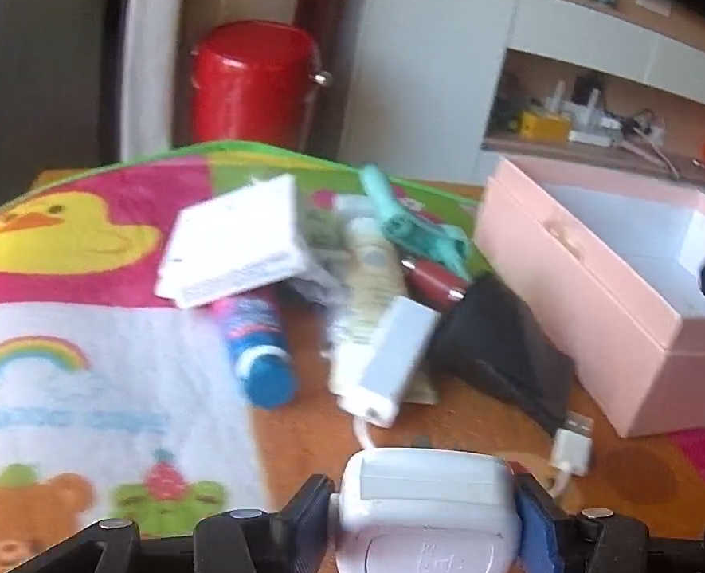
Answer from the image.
Estimate how far from the lens the USB plug seen at (572,451) is. Roughly is fine. Use a full sentence.
The USB plug seen at (572,451) appears at a camera distance of 9 inches.

From the camera, how far is the open pink box seen at (656,296)? Roughly is fine. Use a full sentence.
Along the camera's viewing axis, the open pink box seen at (656,296) is 10 inches out.

Compute the depth of the white charger block seen at (426,527) in camera coordinates. Roughly is fine. Use a full sentence.
The distance between the lens and the white charger block seen at (426,527) is 4 inches.

Depth estimate for the mat seen at (42,391), please. Roughly is fine. Use a full sentence.
Seen from the camera, the mat seen at (42,391) lies at a depth of 9 inches.

Estimate, in the real 3D scene, the distance from the point at (582,536) to the mat seen at (42,391). Roughly is fine. Use a full sentence.
The 3D distance between the point at (582,536) and the mat seen at (42,391) comes to 8 inches.

